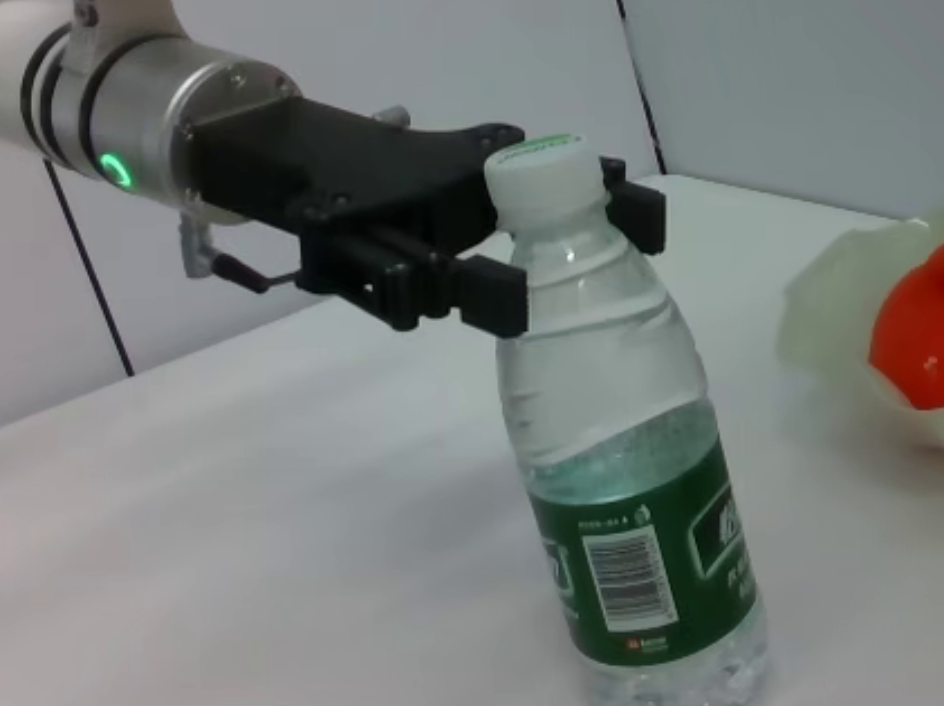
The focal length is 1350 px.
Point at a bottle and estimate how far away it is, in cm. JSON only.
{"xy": [611, 429], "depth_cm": 37.6}
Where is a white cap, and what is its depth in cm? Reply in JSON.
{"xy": [548, 178], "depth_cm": 37.0}
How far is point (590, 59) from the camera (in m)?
1.018
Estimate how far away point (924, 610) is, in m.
0.441
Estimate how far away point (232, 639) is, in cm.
53.3
